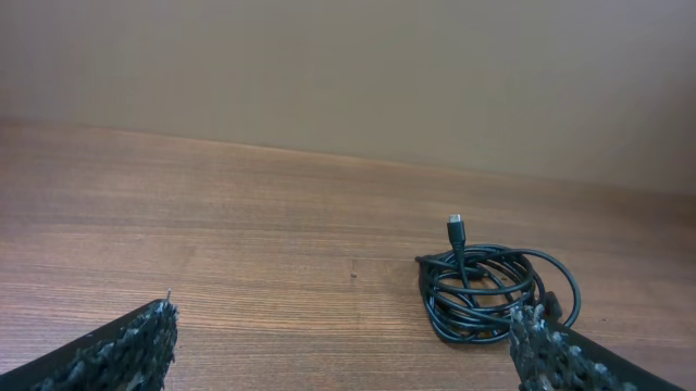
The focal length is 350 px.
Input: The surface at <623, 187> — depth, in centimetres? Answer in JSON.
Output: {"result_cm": 72.8}
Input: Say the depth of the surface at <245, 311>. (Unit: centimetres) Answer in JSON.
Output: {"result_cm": 30.1}
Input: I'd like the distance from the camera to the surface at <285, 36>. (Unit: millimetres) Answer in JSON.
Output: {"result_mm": 537}
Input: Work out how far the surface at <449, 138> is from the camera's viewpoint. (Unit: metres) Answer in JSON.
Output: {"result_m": 0.641}
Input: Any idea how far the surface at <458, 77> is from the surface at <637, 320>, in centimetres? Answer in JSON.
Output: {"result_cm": 41.4}
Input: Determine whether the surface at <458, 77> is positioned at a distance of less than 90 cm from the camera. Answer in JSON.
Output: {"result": true}
